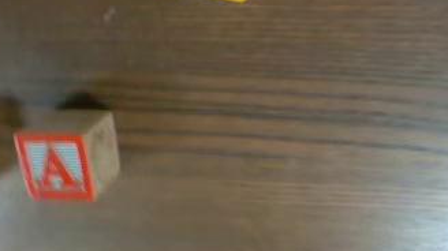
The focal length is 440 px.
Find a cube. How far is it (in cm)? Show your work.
Position in the image: (66, 149)
Edges: (19, 162), (117, 151)
Size in the image = sqrt((117 - 19)^2 + (162 - 151)^2) = 99 px
Physical size ≈ 4.1 cm
Distance = focal length * physical size / size in the image = 440 * 4.1 / 99 = 18.2 cm
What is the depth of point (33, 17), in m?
0.189
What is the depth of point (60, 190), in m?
0.186
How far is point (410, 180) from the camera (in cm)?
19.8
